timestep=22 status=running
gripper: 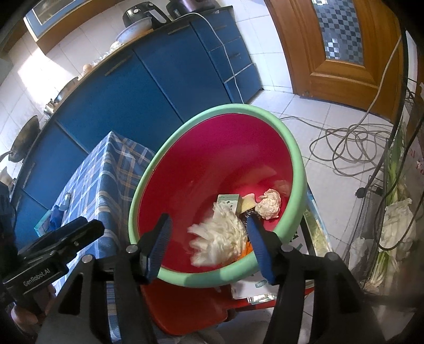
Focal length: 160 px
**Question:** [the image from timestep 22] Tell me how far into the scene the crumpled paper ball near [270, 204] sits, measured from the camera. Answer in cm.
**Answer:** About 33.8 cm.

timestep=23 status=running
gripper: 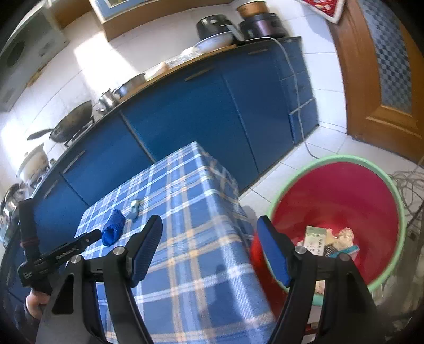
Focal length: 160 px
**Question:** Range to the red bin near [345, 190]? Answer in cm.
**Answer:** About 25.0 cm.

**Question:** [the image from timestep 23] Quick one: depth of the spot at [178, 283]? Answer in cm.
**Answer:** Its depth is about 18.0 cm.

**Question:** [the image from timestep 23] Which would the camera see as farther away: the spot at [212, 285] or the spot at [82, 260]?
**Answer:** The farther one is the spot at [212, 285].

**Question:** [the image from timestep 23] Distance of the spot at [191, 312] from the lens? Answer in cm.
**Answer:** Around 14.2 cm.

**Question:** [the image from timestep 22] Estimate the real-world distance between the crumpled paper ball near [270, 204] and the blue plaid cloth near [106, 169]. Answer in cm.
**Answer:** Looks like 36.4 cm.

